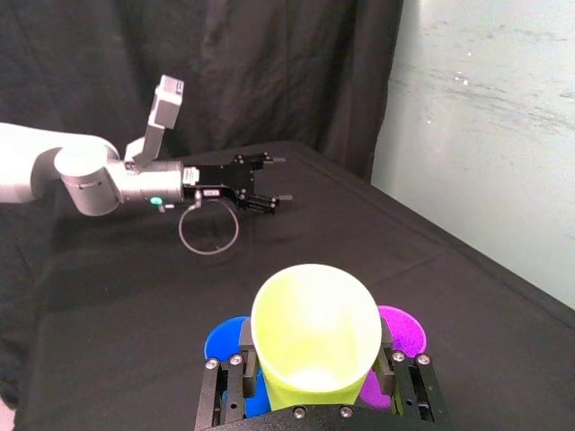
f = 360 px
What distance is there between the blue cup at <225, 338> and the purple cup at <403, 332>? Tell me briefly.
Around 0.168 meters.
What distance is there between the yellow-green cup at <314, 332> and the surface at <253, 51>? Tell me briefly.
Around 0.790 meters.
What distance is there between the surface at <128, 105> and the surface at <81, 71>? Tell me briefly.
Around 0.108 meters.
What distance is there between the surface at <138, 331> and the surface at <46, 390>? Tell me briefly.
Around 0.100 meters.
